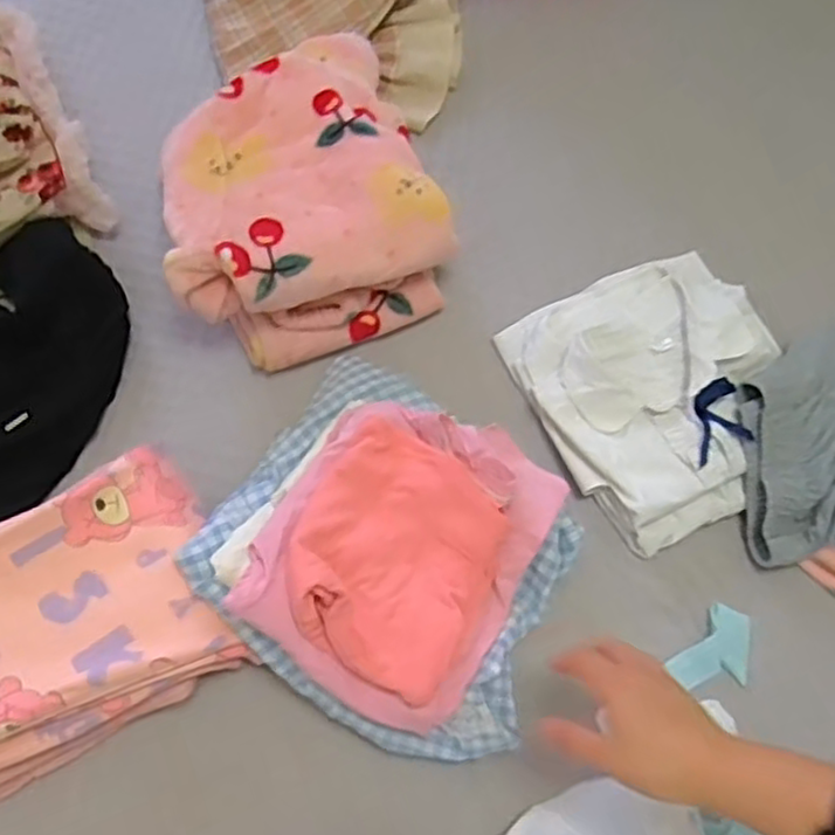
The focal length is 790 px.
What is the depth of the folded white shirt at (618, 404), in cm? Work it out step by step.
Edges: (598, 280), (737, 514)
Actual size ≈ 26.4 cm
Apparent size = sqrt((737 - 598)^2 + (514 - 280)^2) = 272 px
Distance = focal length * actual size / apparent size = 790 * 26.4 / 272 = 76.7 cm
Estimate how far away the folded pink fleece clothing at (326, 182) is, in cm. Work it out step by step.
Edges: (236, 76), (367, 341)
Actual size ≈ 29.6 cm
Apparent size = sqrt((367 - 236)^2 + (341 - 76)^2) = 296 px
Distance = focal length * actual size / apparent size = 790 * 29.6 / 296 = 79.0 cm
